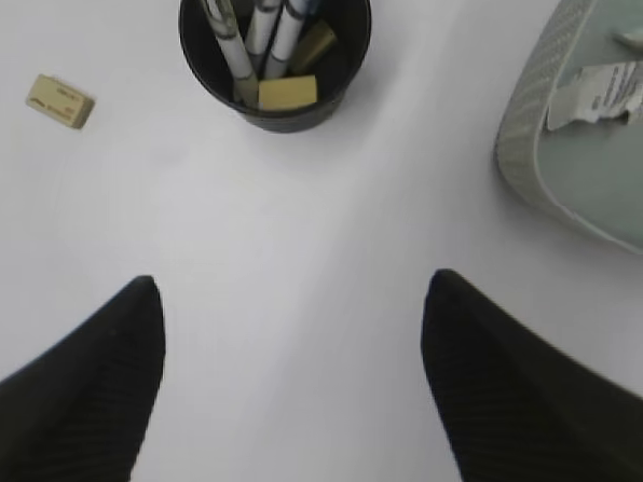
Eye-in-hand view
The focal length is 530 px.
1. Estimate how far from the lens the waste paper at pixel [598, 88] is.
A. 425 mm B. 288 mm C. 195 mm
B.
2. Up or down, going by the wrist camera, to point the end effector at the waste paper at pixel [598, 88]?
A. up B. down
A.
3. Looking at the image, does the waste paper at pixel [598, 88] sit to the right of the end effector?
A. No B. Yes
B.
